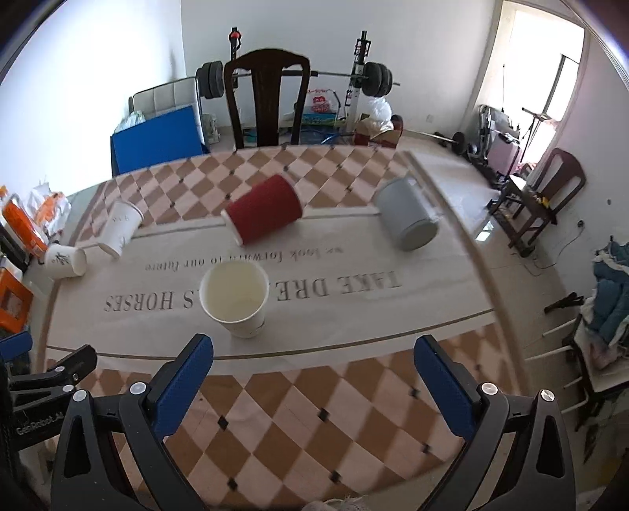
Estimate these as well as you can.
**Checking: how far is the spot at (335,240) from the spot at (322,81) (mm)?**
2076 millimeters.

**the spot at (258,411) or the spot at (310,266) nearer to camera**
The spot at (258,411).

**Which is at a greater distance from the camera, the spot at (338,350) or the spot at (322,81)?**
The spot at (322,81).

